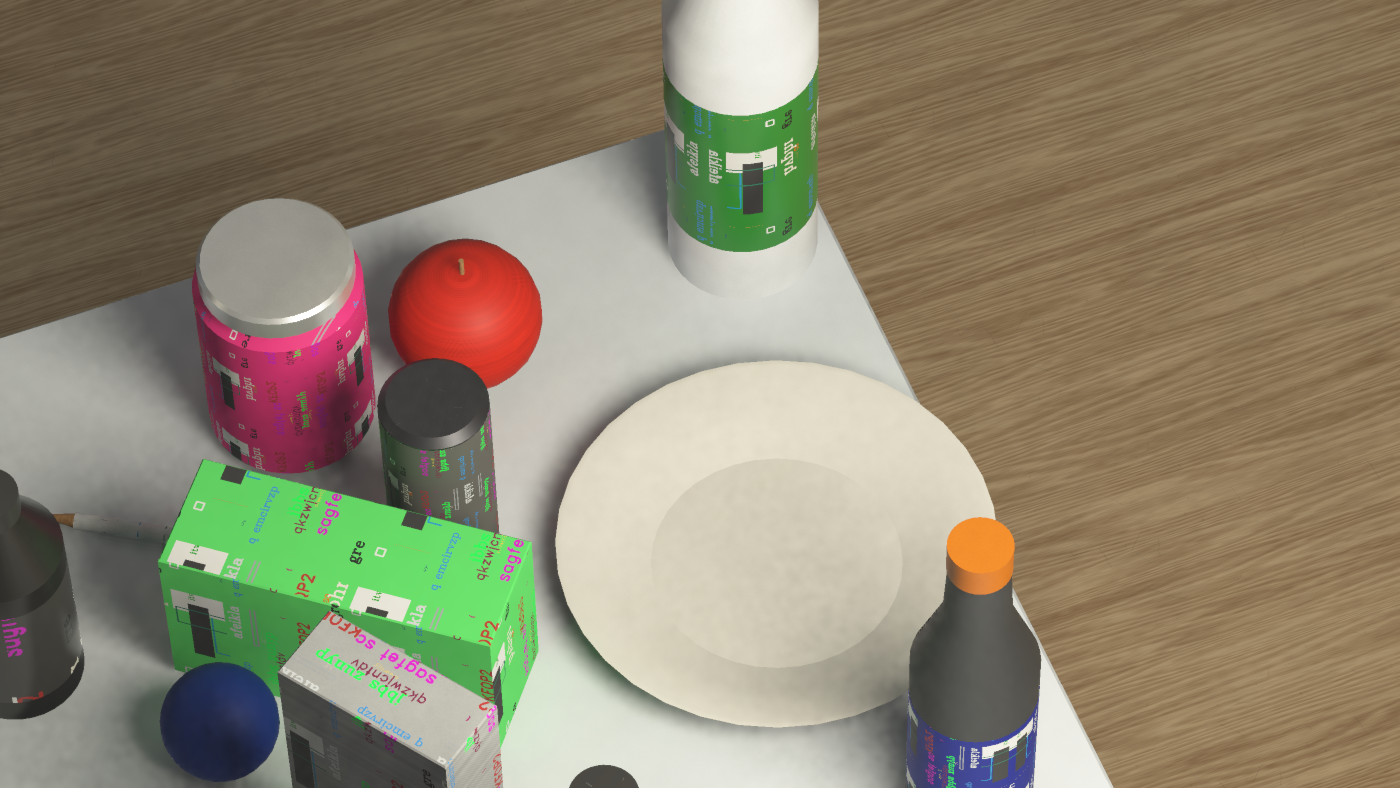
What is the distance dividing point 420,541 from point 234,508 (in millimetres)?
91

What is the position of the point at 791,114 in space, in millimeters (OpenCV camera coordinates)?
(44, -136, 2855)

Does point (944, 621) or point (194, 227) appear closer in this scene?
point (944, 621)

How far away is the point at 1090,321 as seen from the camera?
12.530ft

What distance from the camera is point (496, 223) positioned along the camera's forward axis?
117.83 inches

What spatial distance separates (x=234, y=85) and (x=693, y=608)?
117.7 centimetres

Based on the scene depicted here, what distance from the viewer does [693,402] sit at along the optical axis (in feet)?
9.53

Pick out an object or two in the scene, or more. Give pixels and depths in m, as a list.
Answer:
- ball (219, 722): 2.759 m
- box (350, 564): 2.758 m

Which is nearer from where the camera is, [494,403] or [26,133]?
[494,403]

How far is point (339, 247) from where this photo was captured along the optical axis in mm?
2825

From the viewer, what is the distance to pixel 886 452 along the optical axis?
2.89 m

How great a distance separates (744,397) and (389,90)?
107.6 centimetres

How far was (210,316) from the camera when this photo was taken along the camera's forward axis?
9.262ft

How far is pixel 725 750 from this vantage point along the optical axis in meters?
2.81

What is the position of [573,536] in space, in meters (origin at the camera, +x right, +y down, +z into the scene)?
(-0.061, 0.069, 2.856)

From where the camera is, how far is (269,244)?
2827mm

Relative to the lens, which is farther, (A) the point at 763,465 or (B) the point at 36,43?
(B) the point at 36,43

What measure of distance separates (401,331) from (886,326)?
0.96m
